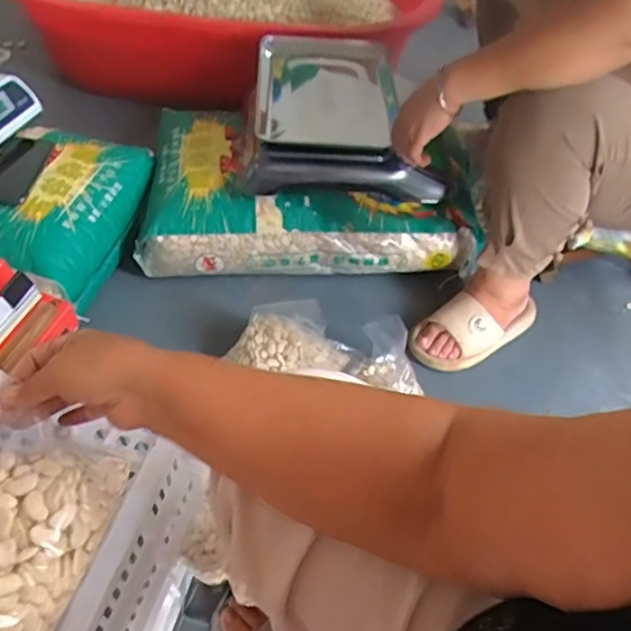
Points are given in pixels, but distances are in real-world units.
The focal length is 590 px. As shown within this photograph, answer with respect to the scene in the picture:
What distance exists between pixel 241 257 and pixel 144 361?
0.595m

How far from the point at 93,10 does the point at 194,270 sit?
1.936 feet

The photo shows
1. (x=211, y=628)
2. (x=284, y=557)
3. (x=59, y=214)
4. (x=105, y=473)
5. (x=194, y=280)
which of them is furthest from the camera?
(x=194, y=280)

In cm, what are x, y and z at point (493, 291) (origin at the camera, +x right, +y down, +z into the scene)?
(28.9, -3.9, 96.0)

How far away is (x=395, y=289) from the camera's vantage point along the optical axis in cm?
107.8

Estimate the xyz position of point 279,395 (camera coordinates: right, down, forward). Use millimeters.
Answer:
(-24, 54, 401)

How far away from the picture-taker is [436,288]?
1120mm

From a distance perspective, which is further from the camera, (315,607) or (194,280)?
(194,280)

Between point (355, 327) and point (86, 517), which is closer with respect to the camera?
point (86, 517)

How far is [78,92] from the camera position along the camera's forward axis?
141.9cm

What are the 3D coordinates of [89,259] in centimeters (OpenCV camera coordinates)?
(-35.6, -8.9, 93.1)

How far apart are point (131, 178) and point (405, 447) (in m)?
0.825

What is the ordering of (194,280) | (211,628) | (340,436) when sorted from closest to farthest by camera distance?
1. (340,436)
2. (211,628)
3. (194,280)

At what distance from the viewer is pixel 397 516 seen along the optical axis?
37.0cm

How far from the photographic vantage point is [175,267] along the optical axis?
99.6 cm

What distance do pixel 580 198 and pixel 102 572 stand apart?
684 millimetres

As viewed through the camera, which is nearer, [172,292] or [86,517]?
[86,517]

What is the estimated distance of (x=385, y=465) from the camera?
37.3cm

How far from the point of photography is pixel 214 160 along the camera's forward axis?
3.358 ft

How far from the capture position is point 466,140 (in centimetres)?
125.1

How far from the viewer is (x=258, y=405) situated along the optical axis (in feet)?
1.306

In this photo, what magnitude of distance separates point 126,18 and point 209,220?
48.9 centimetres

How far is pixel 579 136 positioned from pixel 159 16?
0.815 m
